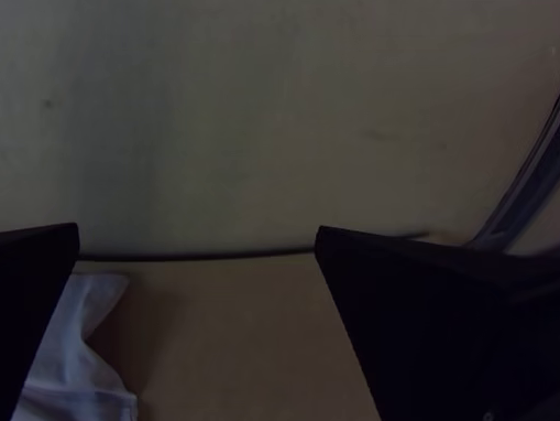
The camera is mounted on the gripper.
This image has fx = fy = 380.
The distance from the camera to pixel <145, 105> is 24.7 centimeters.
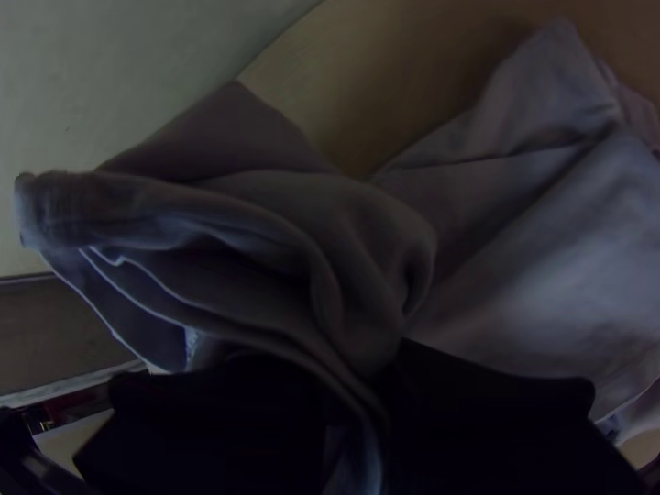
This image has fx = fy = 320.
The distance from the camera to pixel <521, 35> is 15.9 centimeters.
